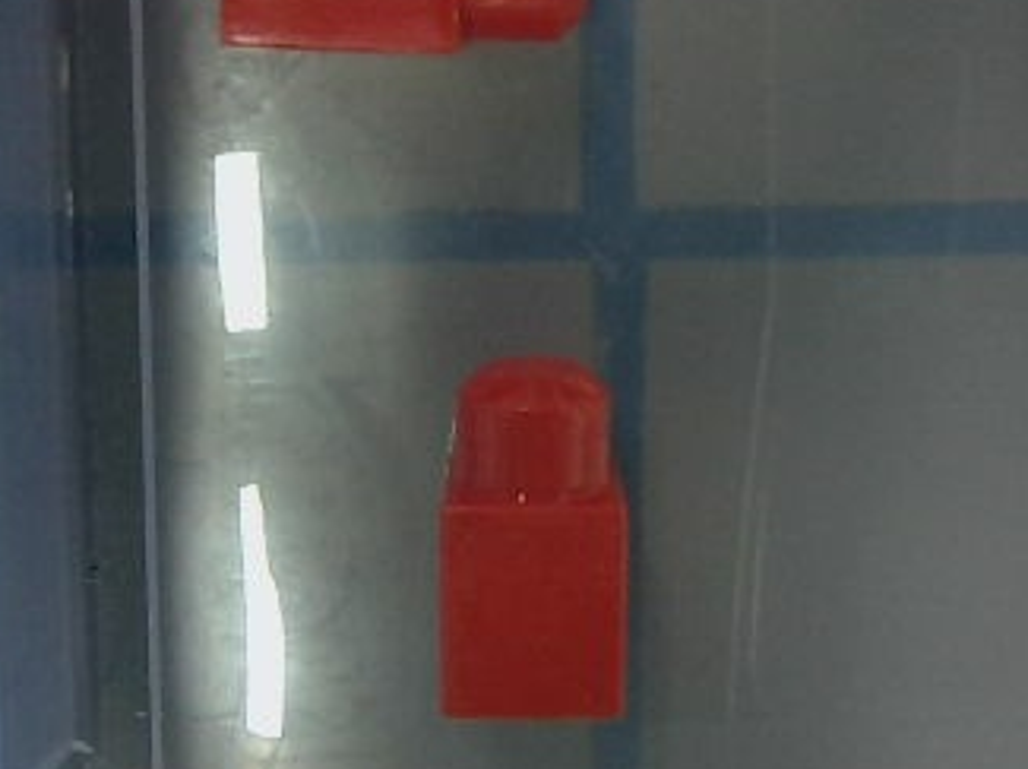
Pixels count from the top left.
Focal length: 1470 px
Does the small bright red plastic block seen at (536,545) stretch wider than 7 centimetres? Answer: no
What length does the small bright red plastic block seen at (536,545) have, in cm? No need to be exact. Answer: 6 centimetres
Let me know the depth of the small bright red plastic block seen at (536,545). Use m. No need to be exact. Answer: 0.24 metres
